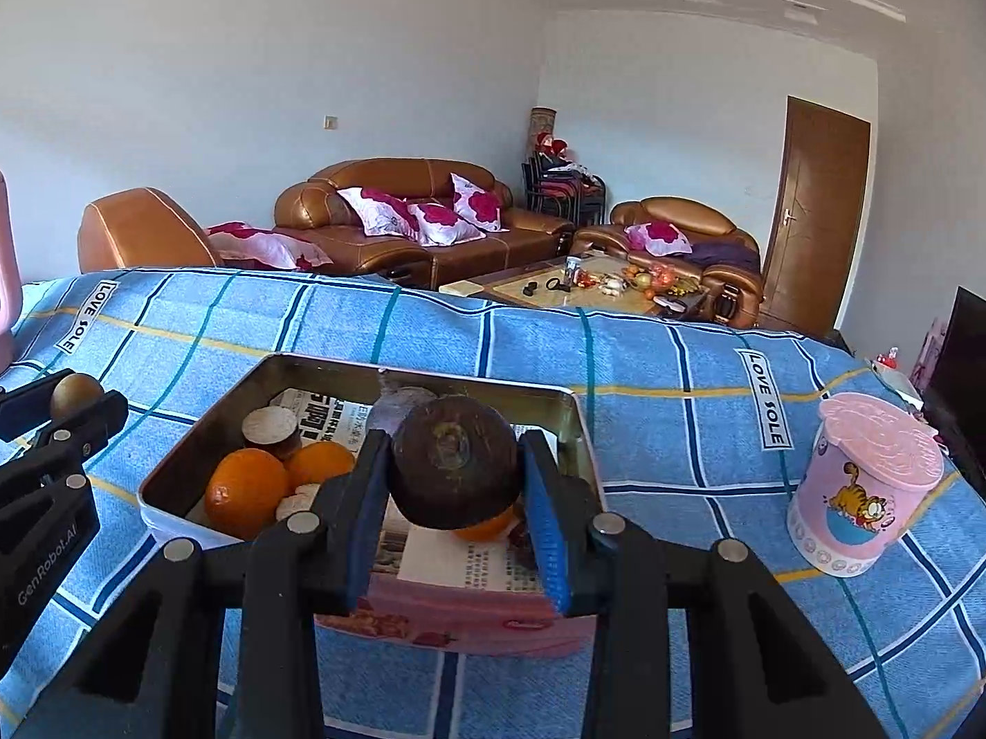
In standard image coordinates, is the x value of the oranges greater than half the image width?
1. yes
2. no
2

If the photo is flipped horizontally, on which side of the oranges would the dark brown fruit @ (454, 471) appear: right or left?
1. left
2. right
1

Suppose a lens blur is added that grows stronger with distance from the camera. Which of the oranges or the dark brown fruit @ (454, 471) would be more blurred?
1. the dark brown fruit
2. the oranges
2

